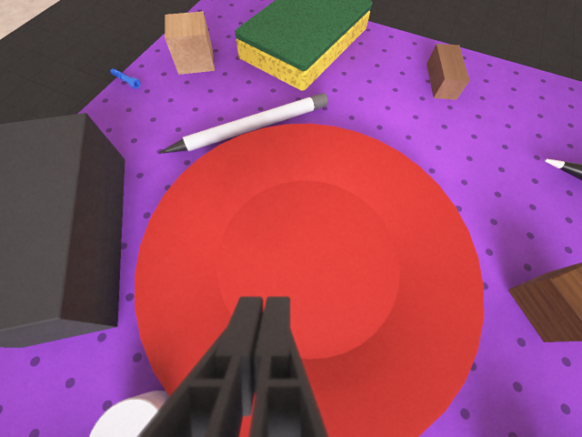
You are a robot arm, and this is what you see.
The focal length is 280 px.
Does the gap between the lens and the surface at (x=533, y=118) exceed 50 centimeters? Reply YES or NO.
NO
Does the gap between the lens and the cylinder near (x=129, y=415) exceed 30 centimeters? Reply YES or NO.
NO
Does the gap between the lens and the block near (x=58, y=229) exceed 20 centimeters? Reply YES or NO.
NO
